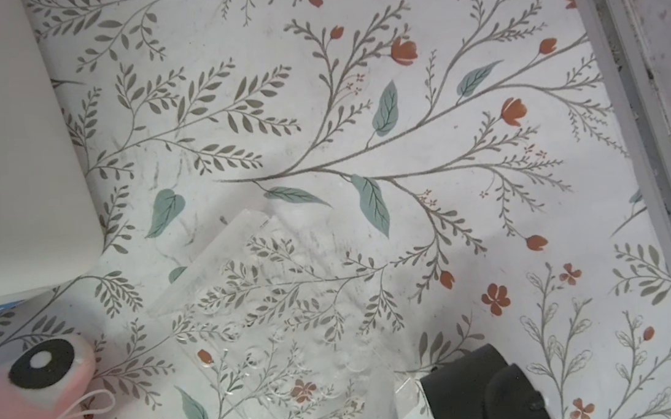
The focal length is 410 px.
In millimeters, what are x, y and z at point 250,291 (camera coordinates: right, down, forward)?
(-51, 48, 258)

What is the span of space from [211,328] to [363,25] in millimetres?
198

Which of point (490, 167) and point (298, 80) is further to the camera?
point (298, 80)

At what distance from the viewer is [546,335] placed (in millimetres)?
229

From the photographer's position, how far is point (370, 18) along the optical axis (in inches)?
10.21

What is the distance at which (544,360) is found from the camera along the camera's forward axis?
0.228 metres

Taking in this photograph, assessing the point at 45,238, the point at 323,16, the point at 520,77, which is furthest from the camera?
the point at 323,16

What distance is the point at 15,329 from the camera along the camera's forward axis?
27.8cm

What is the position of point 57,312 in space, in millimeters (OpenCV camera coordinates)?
(-172, 62, 275)

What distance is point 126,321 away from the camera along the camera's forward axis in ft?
0.880

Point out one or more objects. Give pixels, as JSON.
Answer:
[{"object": "clear plastic rack", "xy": [279, 289]}]

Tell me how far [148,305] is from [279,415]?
0.103 m

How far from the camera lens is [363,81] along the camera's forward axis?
25.7 cm

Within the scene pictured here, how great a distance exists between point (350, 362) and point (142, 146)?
0.590ft

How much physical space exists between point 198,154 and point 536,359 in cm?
23.7

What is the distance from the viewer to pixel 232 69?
270 mm

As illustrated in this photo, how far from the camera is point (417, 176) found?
24.8 cm
